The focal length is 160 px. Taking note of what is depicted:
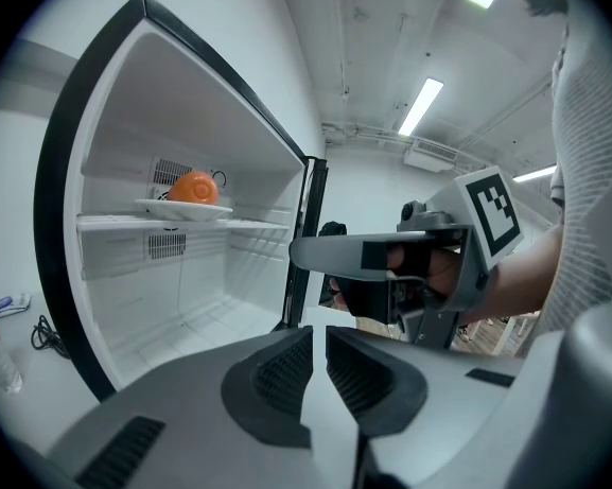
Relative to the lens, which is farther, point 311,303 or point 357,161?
point 357,161

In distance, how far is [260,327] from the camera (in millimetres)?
375

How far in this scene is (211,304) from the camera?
0.408m

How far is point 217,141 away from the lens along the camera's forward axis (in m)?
0.249

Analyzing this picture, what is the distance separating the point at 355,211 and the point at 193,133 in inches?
134.15

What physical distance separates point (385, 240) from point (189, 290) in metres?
0.448

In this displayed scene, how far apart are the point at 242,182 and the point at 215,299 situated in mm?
344

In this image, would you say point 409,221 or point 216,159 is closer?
point 409,221

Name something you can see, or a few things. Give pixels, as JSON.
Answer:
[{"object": "white plate", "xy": [185, 209]}]

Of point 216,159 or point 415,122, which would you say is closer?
point 216,159

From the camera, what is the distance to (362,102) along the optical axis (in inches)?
79.26

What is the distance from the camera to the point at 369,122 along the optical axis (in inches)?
96.96

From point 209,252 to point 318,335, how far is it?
39.7 cm

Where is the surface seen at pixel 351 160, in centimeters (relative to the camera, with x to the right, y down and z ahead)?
(101.1, -190.9, 331.1)

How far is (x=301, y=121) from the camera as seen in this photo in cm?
187.0

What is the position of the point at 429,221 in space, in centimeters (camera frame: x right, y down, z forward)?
(8.2, -1.6, 9.0)

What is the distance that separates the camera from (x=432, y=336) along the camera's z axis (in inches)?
3.80

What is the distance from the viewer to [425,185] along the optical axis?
2.865 metres
